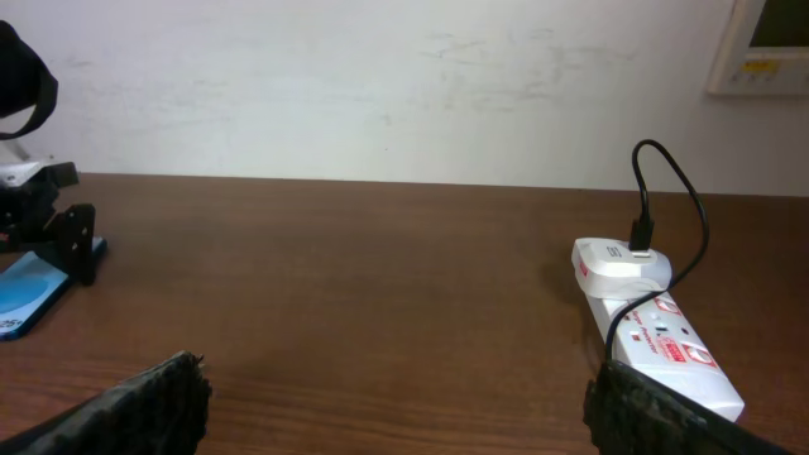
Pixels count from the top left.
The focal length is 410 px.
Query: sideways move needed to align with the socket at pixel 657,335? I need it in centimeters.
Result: right: 19.1
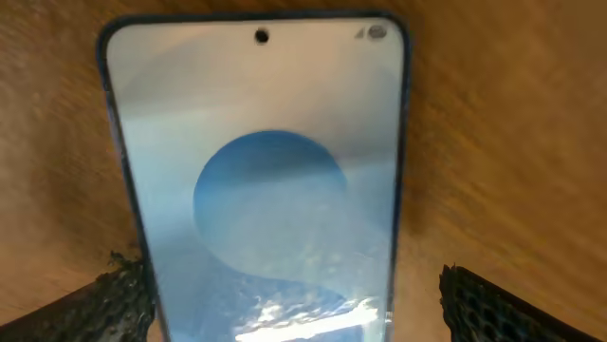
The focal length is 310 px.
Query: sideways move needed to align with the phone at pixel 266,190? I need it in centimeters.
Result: left: 1.0
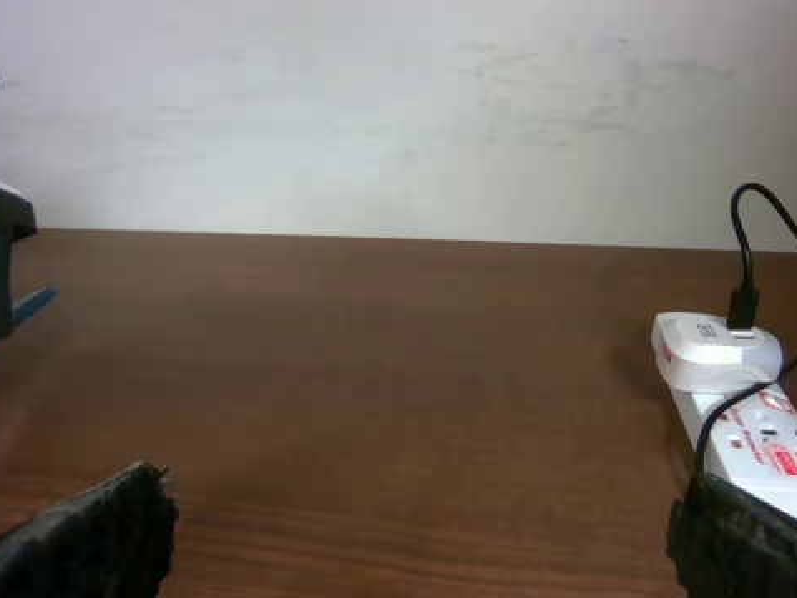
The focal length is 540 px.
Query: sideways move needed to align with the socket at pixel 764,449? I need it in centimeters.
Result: right: 18.8
